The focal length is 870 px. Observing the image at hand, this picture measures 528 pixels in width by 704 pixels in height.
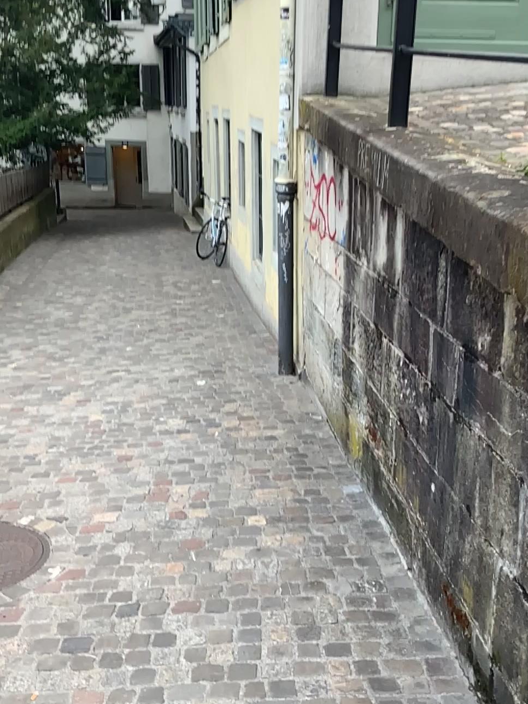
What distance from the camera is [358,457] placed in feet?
14.0

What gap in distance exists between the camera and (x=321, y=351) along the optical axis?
196 inches

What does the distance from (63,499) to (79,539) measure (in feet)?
1.52

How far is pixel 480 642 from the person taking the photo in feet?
8.03

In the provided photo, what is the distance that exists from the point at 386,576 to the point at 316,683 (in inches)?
29.3

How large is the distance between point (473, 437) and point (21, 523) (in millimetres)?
2176

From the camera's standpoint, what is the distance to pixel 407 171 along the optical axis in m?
2.92

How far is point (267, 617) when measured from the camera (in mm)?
2970

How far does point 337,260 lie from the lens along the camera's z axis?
454 centimetres

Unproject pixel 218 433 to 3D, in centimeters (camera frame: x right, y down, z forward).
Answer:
(-25, 45, 479)

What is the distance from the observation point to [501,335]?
2.24 metres

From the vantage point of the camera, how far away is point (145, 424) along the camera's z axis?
499 centimetres

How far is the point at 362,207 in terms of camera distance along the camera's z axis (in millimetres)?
3995

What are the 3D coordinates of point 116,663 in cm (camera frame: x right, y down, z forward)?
(-46, 97, 272)

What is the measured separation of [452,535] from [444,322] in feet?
2.23

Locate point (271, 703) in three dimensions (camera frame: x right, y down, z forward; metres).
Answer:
(0.02, 1.02, 2.49)
